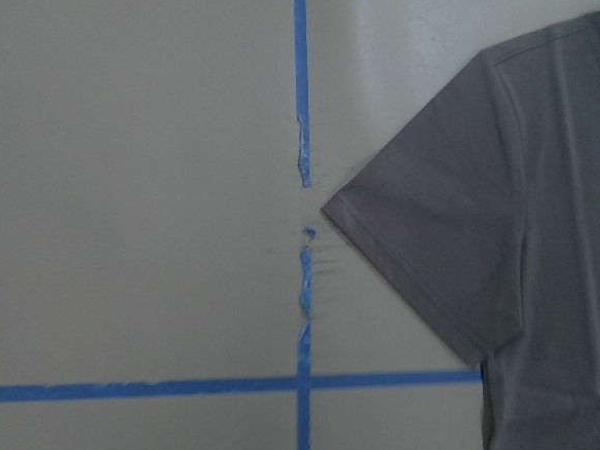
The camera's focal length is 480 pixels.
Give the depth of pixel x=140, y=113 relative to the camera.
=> 14.1in
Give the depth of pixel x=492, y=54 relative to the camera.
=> 17.2in
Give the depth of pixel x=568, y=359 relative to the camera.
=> 15.3in
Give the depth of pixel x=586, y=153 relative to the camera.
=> 17.1in
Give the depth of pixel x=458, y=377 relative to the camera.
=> 14.4in
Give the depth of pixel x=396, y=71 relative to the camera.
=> 16.2in
